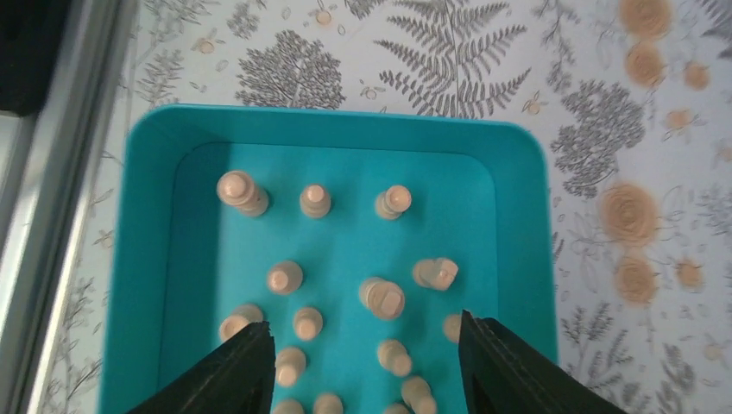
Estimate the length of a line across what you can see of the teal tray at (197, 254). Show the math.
Physical size ~ 18.3 cm
Opposite edges: (115, 259), (550, 259)
Size in the image = 550 - 115 = 435 px
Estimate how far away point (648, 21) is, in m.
0.26
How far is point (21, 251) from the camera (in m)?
0.19
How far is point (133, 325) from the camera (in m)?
0.16
